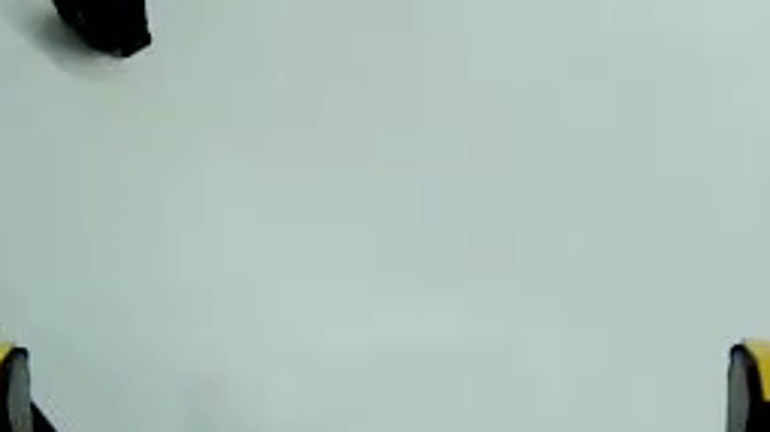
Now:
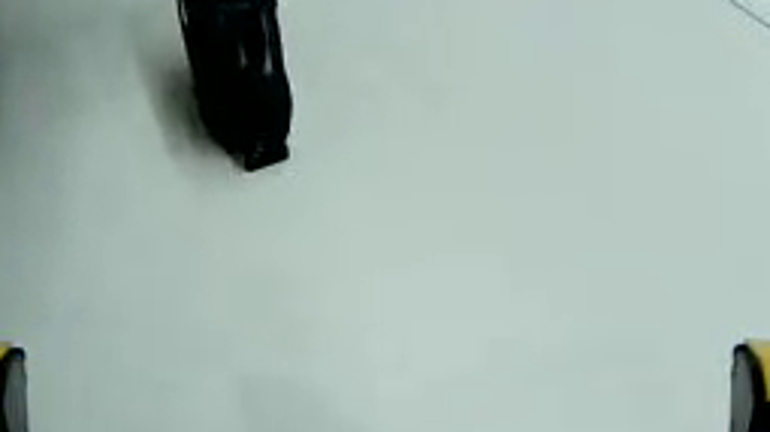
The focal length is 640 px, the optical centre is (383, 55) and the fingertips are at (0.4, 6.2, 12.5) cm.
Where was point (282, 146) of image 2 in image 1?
[146, 33]
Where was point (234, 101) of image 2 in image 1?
[102, 6]
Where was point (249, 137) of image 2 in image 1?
[117, 35]
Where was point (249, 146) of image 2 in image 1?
[119, 42]
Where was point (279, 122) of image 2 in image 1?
[139, 15]
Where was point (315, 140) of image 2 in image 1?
[166, 31]
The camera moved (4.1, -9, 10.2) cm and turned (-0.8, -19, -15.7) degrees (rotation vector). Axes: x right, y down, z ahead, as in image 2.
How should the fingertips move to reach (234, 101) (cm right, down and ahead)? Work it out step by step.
Match in image 1: (102, 6)
Lens distortion: too large to triangulate
Depth ≈ 30.7 cm
Right of the camera ≈ -7.3 cm
Down from the camera ≈ 2.2 cm
Offset = (right, down, depth) - fingertips = (-7.3, 2.2, 30.7) - (0.4, 6.2, 12.5) = (-7.7, -4.0, 18.2) cm
Between the fingers? no
